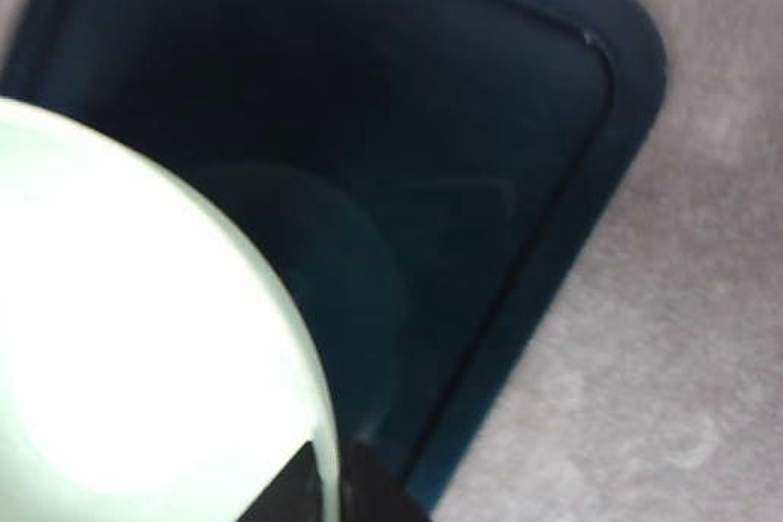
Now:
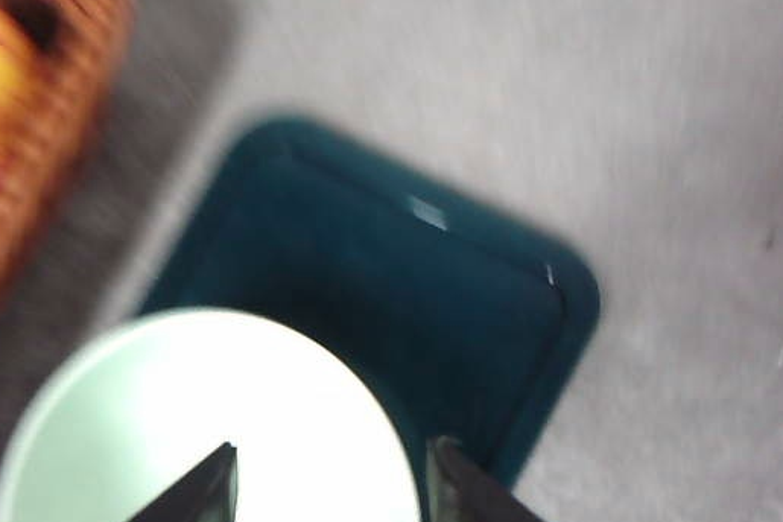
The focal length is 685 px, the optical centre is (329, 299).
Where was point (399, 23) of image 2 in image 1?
out of view
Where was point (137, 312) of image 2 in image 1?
out of view
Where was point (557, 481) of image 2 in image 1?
[584, 341]
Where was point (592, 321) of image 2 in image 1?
[652, 109]
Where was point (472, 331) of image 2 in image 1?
[465, 130]
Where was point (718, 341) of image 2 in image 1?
out of view
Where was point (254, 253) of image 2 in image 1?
[134, 27]
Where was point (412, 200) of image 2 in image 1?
out of view
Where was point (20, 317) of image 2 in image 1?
out of view
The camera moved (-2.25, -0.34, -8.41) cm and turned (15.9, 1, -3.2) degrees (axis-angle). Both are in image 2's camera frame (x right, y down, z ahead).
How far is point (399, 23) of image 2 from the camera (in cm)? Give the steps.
Match in image 1: out of view, so can't triangulate
Estimated depth ≈ 29.5 cm
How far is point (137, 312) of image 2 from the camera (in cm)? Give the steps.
Match in image 1: out of view, so can't triangulate
Estimated depth ≈ 28.7 cm
